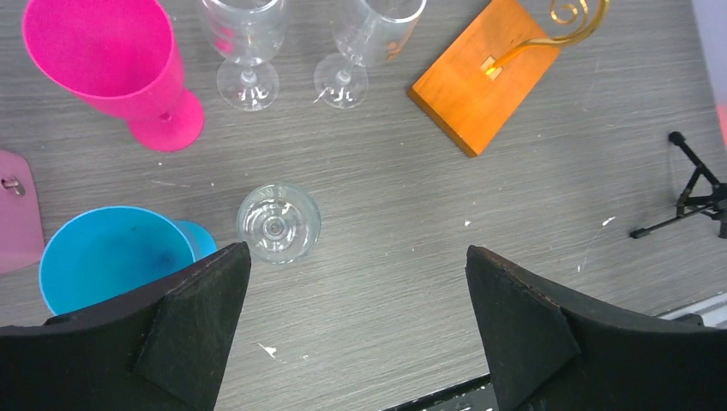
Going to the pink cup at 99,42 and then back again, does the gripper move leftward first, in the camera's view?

yes

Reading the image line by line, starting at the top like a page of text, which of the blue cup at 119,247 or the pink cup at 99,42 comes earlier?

the pink cup

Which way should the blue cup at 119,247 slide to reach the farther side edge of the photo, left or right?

right

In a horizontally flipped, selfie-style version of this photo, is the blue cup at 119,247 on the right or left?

right

